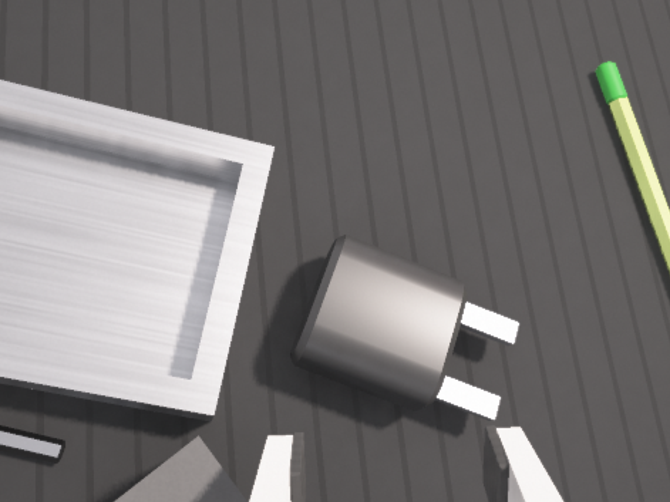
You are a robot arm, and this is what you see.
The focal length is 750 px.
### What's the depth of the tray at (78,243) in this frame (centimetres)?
20.6cm.

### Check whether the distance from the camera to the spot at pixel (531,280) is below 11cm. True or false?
False.

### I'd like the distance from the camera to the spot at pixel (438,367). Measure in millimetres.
193mm.

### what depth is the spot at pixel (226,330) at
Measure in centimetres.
19.3cm.

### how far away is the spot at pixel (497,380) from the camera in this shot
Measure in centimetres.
22.0cm.

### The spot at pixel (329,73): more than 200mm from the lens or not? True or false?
True.

